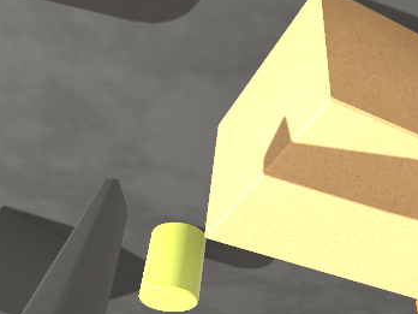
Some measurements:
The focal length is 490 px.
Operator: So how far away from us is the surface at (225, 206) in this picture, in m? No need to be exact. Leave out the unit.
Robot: 0.19
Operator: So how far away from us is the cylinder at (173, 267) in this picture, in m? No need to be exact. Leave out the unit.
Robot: 0.29
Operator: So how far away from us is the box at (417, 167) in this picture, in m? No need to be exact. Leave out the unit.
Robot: 0.15
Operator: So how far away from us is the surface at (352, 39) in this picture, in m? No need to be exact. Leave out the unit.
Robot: 0.16
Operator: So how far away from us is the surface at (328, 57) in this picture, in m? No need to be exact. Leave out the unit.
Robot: 0.14
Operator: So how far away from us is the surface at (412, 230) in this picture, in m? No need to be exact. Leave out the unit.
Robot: 0.18
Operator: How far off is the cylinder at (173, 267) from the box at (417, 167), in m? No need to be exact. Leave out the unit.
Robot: 0.17
